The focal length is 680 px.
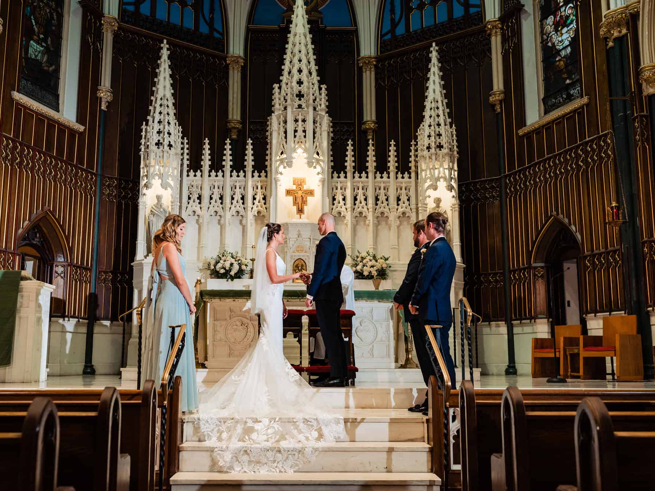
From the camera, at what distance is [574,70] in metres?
11.6

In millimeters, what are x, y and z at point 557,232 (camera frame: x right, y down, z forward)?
(3916, -220, 11680)

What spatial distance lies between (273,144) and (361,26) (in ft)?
15.7

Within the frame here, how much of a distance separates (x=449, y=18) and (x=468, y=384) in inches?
437

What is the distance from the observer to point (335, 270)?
21.2ft

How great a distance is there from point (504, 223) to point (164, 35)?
24.8 feet

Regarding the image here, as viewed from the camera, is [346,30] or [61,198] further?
[346,30]

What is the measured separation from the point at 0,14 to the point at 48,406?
32.4 ft

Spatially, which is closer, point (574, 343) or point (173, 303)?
point (173, 303)

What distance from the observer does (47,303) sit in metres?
8.41

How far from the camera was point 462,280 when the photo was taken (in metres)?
11.4

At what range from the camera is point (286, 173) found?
37.0 feet

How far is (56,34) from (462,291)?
8.48m

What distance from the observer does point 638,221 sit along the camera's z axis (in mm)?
9667

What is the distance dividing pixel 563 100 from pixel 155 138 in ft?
22.8

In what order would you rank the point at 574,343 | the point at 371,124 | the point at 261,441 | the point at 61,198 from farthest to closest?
the point at 371,124 > the point at 61,198 > the point at 574,343 > the point at 261,441

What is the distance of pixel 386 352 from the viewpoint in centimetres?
974

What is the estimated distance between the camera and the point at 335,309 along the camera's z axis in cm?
646

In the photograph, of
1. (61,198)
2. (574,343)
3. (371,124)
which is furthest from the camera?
(371,124)

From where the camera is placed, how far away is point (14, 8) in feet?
35.4

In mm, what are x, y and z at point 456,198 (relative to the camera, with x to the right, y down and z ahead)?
(2146, -781, 11389)

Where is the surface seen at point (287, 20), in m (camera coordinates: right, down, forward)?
(-0.86, -4.85, 14.64)

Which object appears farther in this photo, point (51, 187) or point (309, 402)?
point (51, 187)
